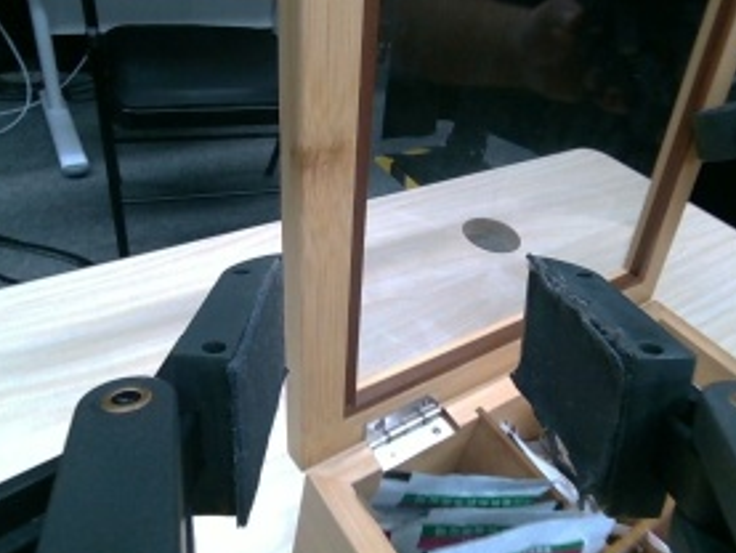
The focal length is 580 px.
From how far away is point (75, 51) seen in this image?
5.929 ft

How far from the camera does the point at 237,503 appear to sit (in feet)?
0.256

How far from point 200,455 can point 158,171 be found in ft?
5.557

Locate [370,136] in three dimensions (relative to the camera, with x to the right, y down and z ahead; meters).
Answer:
(0.001, -0.040, 0.164)

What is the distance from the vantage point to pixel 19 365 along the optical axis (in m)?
0.315

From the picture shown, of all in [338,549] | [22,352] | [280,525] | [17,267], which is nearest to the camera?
[338,549]

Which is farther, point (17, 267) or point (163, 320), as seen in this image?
point (17, 267)

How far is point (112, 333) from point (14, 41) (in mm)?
1886

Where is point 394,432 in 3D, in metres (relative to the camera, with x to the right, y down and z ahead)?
(0.011, 0.062, 0.231)

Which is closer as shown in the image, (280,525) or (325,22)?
(325,22)

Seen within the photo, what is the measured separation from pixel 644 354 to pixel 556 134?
7.12 inches

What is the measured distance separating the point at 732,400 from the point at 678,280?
464mm

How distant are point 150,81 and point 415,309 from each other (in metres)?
1.057

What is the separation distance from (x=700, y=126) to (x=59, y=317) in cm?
36.0

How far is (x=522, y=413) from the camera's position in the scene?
268 mm

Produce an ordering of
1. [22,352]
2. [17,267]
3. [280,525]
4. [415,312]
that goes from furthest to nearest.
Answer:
[17,267] → [22,352] → [280,525] → [415,312]

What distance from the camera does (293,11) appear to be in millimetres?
136

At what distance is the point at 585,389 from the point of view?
0.084 meters

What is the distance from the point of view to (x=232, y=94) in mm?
1114

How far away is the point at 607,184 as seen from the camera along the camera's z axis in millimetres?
271

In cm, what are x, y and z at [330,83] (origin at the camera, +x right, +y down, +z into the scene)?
(-1.0, -4.9, 14.7)

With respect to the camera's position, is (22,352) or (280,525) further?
(22,352)

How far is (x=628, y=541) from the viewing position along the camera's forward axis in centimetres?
21.2
